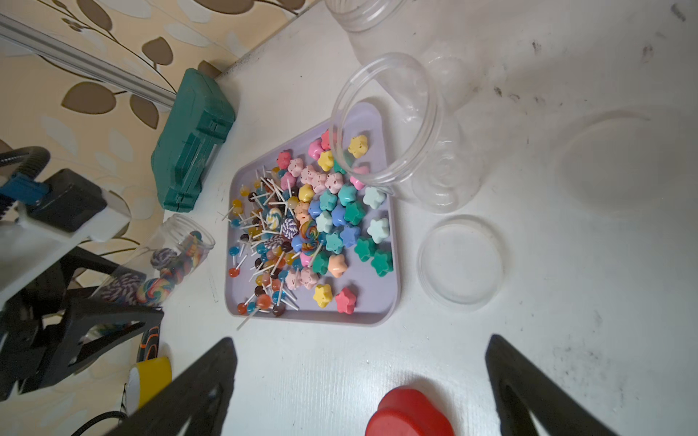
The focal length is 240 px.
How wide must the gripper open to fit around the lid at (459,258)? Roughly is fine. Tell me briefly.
I'd say 7 centimetres.
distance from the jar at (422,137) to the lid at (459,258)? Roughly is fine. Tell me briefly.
About 12 centimetres, straight-line.
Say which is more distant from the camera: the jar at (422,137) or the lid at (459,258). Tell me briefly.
That would be the lid.
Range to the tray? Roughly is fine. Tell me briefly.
It's roughly 24 centimetres from the lens.
